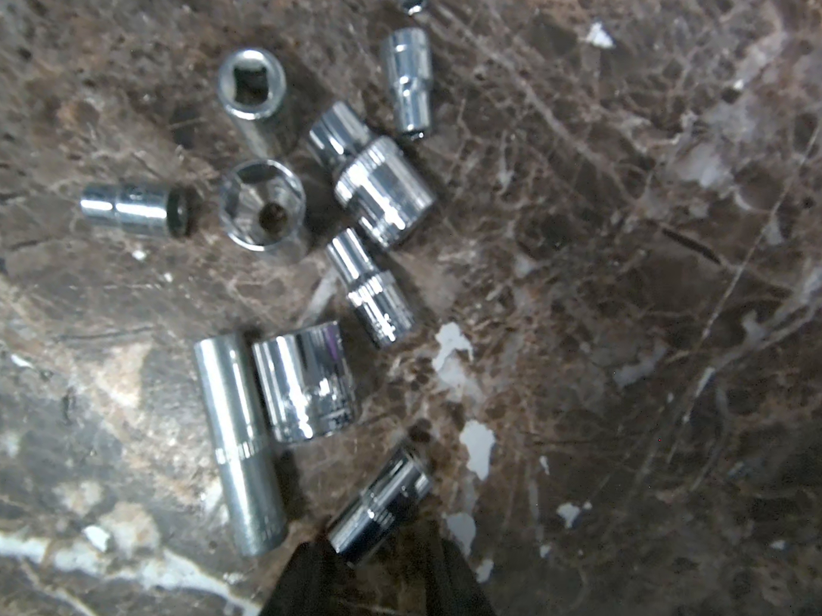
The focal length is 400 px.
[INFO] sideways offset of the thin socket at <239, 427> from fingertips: 28 mm to the left
